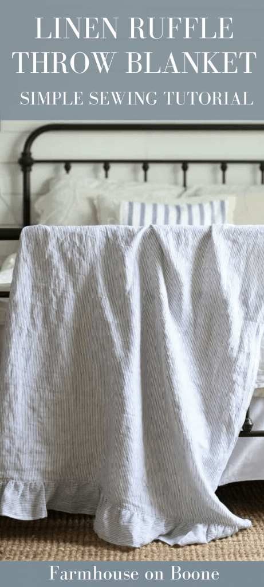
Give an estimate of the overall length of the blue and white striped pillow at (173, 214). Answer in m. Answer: 0.44
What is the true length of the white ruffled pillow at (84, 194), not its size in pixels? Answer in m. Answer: 0.64
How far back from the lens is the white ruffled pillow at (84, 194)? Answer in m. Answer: 3.74
